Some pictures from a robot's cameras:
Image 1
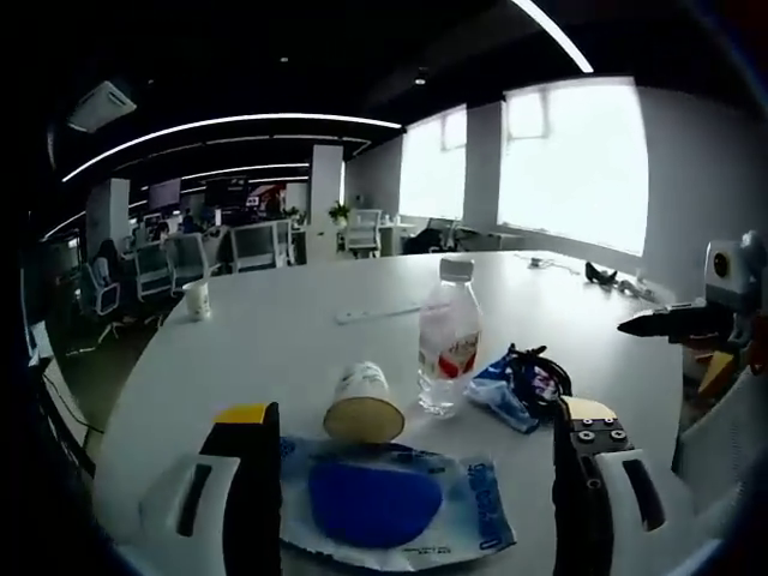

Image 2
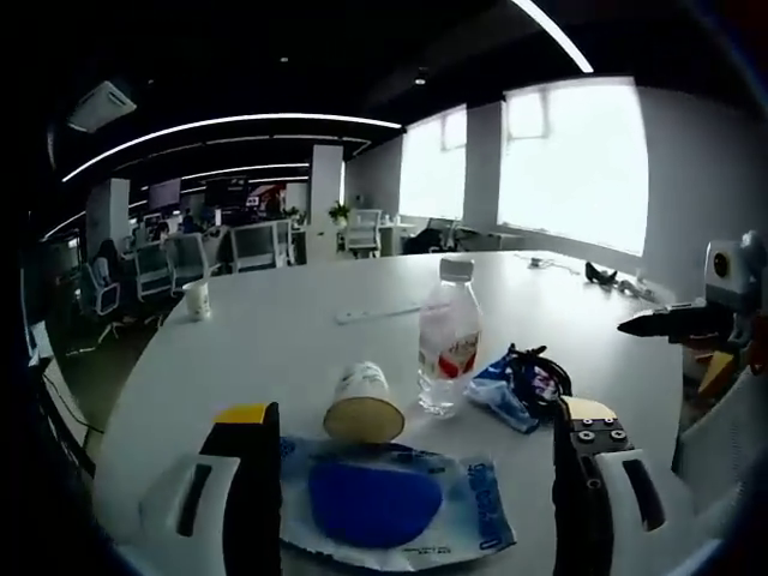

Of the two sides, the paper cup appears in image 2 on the left.
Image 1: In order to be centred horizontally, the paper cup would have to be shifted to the right.
